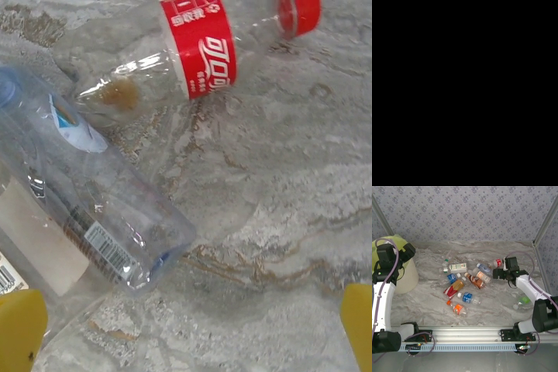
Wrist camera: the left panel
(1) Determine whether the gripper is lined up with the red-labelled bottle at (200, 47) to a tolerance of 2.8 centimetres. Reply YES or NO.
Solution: NO.
